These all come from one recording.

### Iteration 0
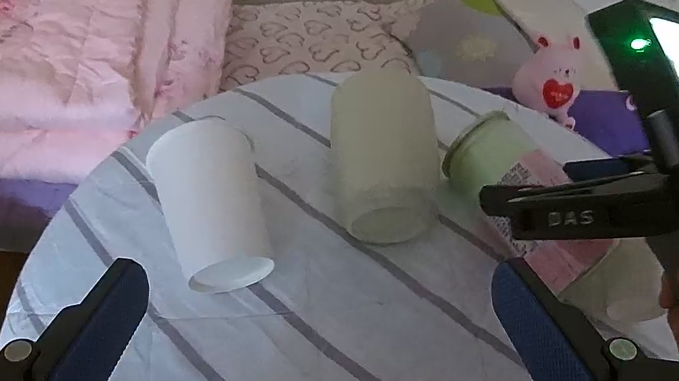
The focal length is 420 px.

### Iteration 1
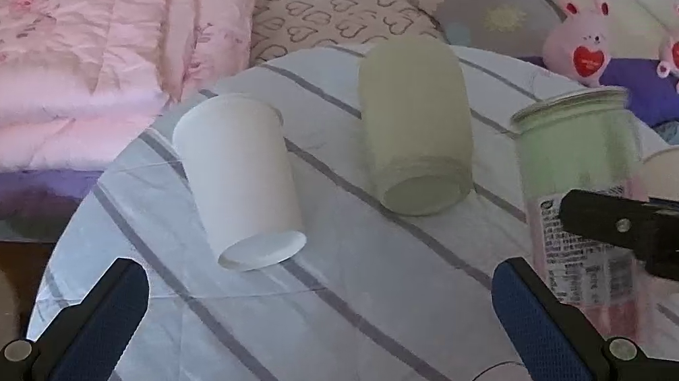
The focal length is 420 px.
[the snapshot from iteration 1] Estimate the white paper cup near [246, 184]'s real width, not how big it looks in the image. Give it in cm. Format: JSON {"estimate_cm": 5.9}
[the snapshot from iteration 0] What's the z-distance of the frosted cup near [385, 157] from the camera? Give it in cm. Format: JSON {"estimate_cm": 24.8}
